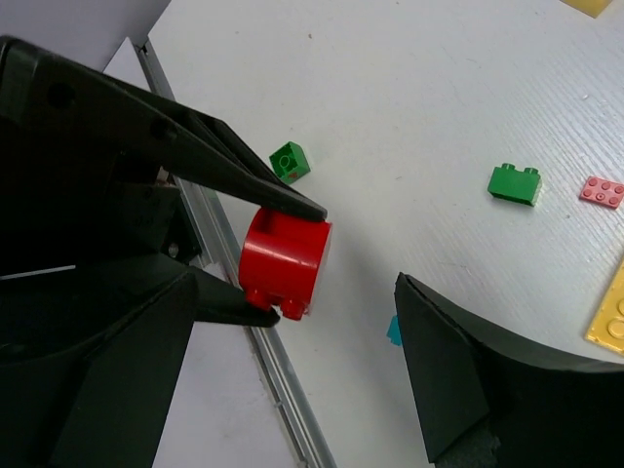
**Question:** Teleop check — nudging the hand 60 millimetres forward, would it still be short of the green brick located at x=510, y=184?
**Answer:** Yes.

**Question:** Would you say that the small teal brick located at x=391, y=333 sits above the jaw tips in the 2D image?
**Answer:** No.

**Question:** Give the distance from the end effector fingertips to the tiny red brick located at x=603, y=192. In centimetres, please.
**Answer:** ~24.7 centimetres.

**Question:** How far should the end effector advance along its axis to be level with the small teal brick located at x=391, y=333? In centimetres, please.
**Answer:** ~6.0 centimetres.

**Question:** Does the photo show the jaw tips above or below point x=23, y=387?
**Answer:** Above.

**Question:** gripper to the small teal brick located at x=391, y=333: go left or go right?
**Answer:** Right.

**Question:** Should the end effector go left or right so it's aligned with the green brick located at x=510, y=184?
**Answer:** Right.

